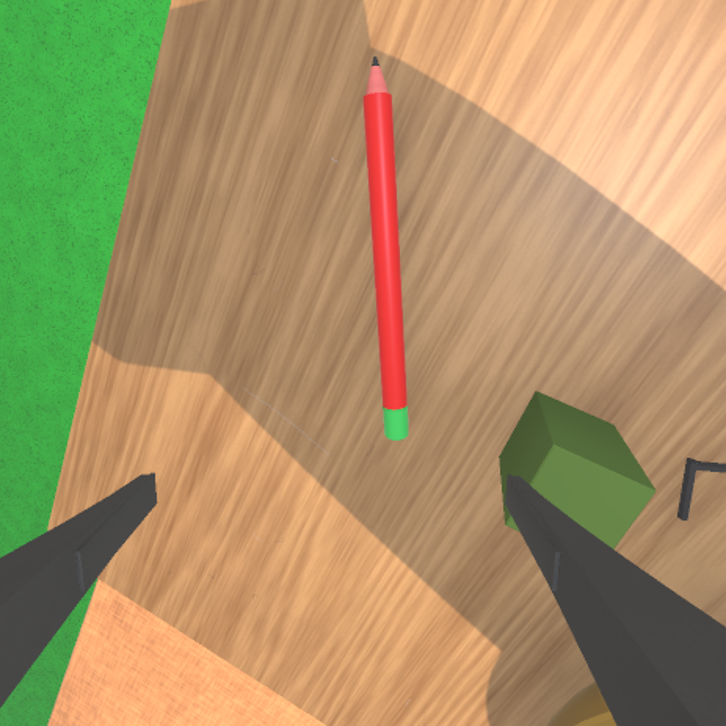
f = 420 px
the pen at pixel x=386, y=251 height off gripper centerline, wrist view: Up: 7 centimeters
the pen at pixel x=386, y=251 L/R of the fingertips: Right
TCP correction for the block at pixel x=576, y=468: Right: 8 centimeters / up: 0 centimeters
fingers to the surface at x=206, y=245 forward along the gripper's pointing direction: 8 centimeters
fingers-to-surface at x=206, y=245 vertical offset, tool frame: Up: 7 centimeters
sideways offset of the surface at x=206, y=245 from fingertips: Left: 6 centimeters
